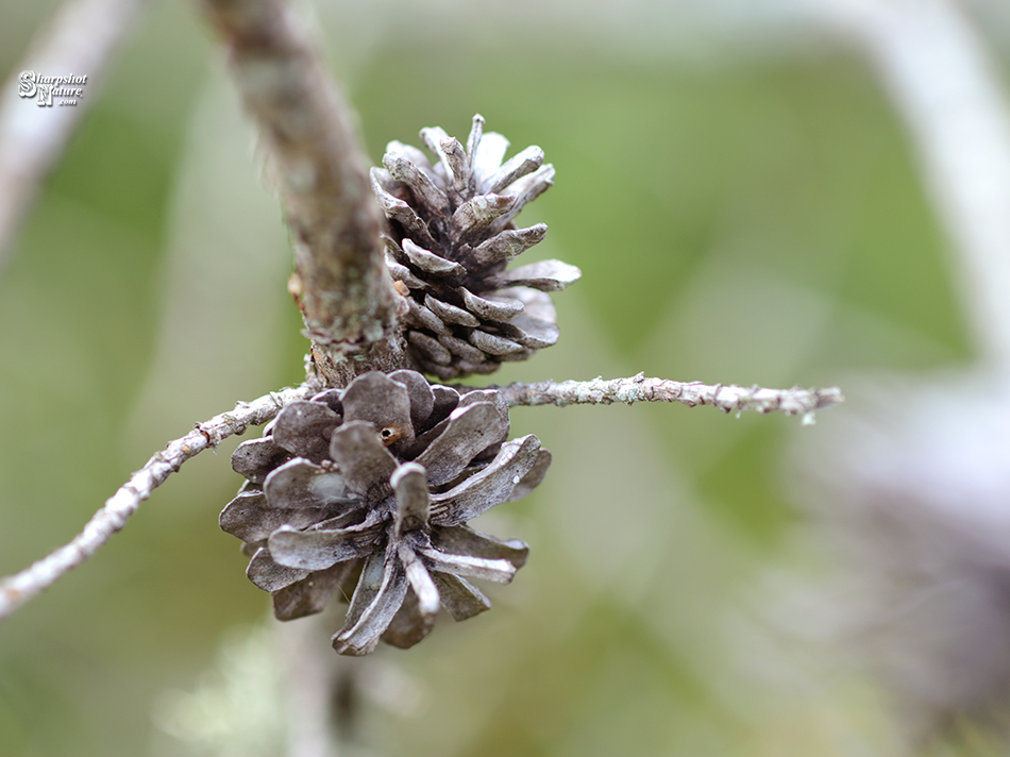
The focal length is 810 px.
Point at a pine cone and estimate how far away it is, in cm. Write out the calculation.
Location: (383, 503)
Edges: (245, 550), (545, 451)
Size in pixels = √((545 − 245)² + (550 − 451)²) = 316 px
Real size ≈ 5.3 cm
Distance = focal length × real size / size in pixels = 810 × 5.3 / 316 = 13.6 cm
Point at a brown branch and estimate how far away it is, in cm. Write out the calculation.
Location: (673, 394)
Edges: (498, 387), (842, 401)
Size in pixels = √((842 − 498)² + (401 − 387)²) = 344 px
Real size ≈ 5.3 cm
Distance = focal length × real size / size in pixels = 810 × 5.3 / 344 = 12.5 cm
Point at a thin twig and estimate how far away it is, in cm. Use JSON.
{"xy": [121, 508], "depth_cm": 10.6}
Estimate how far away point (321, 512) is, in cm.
13.9
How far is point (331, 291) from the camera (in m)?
0.122
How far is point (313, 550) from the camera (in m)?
0.133
